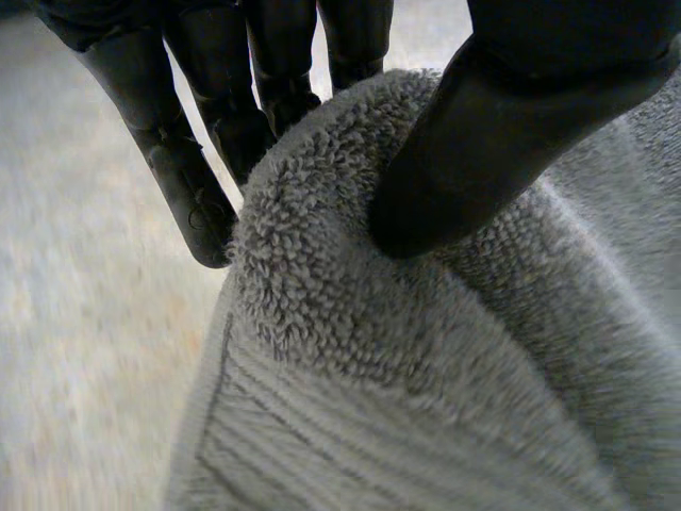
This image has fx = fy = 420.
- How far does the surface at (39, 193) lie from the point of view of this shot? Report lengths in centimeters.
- about 62.2 cm
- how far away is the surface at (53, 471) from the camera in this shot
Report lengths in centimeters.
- about 47.2 cm
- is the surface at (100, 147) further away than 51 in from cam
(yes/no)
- no
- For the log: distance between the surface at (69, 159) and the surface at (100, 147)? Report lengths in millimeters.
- about 48 mm
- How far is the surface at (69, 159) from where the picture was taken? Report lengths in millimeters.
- about 649 mm
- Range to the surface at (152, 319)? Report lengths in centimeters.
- about 55.3 cm
